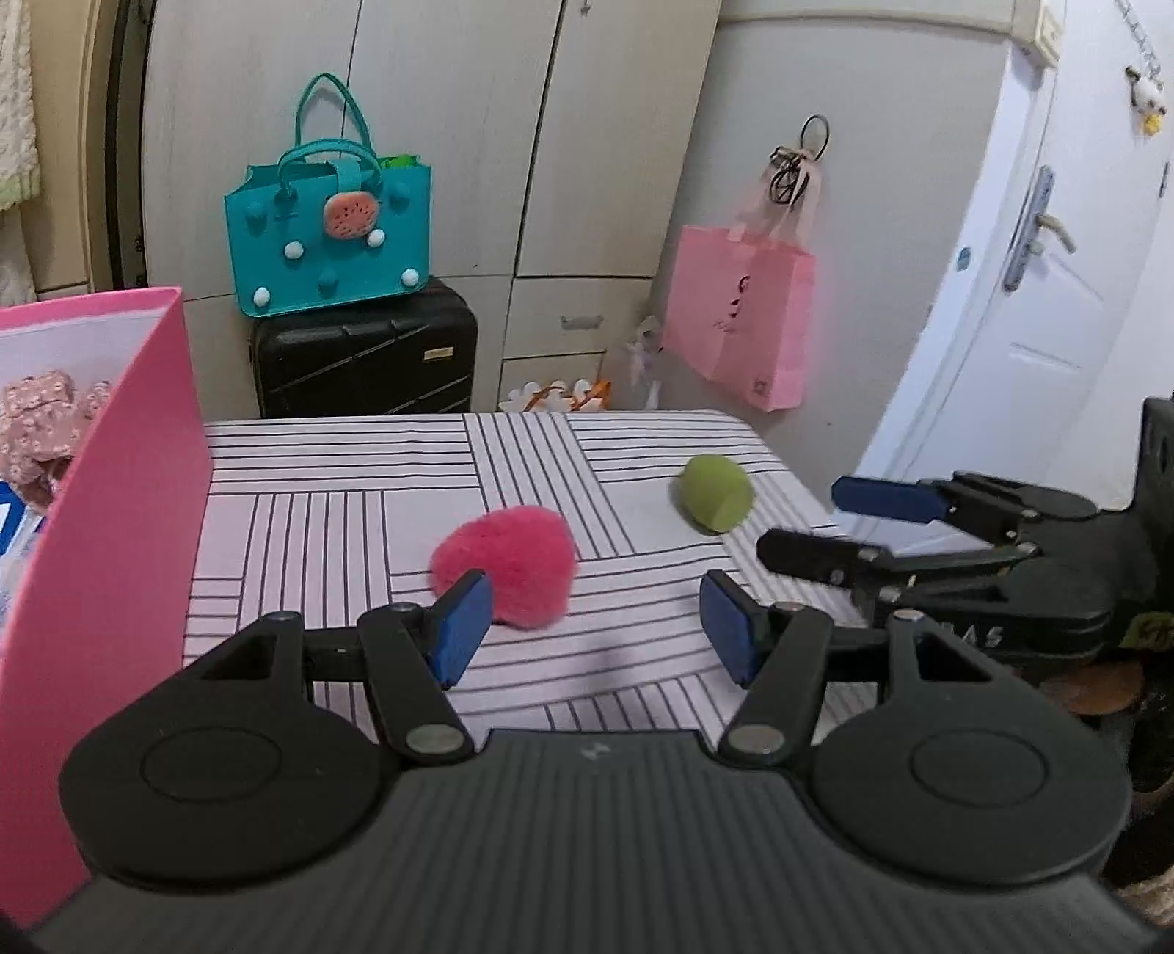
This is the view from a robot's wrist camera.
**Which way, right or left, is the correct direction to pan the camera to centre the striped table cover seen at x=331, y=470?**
left

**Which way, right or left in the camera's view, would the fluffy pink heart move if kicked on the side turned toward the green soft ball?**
left

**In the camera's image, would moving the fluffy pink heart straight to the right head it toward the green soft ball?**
yes

